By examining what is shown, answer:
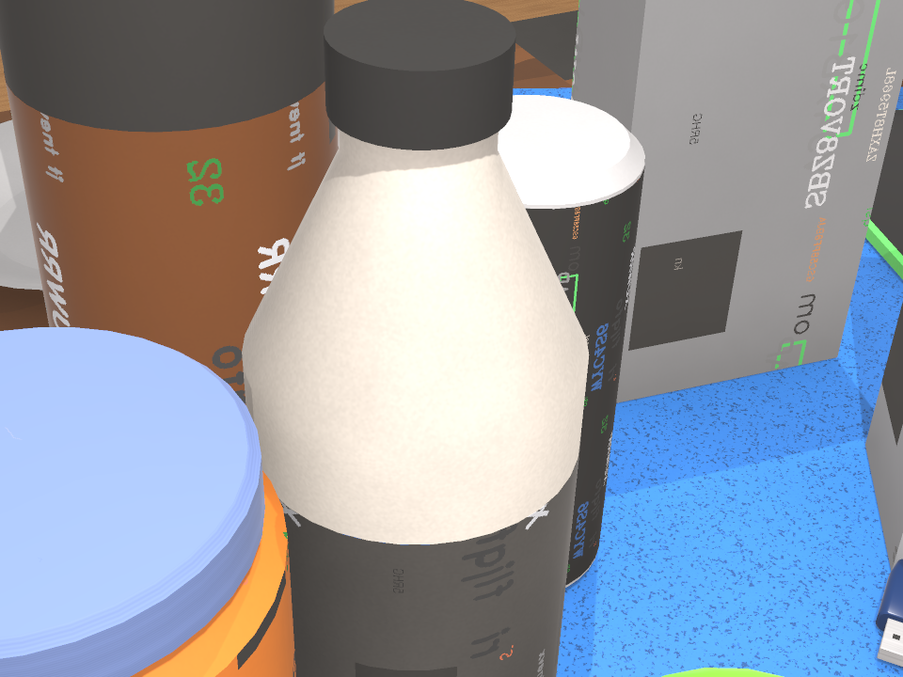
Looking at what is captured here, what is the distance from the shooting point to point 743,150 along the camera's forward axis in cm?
41.5

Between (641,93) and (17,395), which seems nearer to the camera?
(17,395)

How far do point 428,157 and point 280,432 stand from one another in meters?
0.055

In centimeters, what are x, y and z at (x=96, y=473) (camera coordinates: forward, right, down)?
(21.0, -5.5, 2.1)

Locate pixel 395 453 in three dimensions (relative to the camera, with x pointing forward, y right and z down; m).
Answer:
(0.221, -0.009, 0.019)

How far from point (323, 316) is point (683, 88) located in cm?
20.6

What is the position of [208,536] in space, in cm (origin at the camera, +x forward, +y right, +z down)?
(19.9, -3.6, 2.9)

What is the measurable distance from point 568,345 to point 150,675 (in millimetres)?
88

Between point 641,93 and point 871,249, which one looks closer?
point 641,93

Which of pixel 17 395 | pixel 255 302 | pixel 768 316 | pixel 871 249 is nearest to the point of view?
pixel 17 395

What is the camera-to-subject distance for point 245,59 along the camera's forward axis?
0.285m

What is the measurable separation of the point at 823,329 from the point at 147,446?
1.024 ft

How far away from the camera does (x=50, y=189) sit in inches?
12.02

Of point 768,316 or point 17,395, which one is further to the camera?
point 768,316

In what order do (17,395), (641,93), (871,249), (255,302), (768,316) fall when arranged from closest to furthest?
1. (17,395)
2. (255,302)
3. (641,93)
4. (768,316)
5. (871,249)

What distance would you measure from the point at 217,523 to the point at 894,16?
0.955ft

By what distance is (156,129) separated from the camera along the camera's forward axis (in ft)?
0.941

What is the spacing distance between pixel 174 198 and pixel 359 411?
0.322ft

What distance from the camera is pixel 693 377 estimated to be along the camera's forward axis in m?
0.463

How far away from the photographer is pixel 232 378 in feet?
1.077

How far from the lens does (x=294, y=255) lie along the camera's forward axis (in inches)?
9.04

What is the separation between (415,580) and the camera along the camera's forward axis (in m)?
0.237

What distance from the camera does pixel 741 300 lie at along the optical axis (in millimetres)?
450
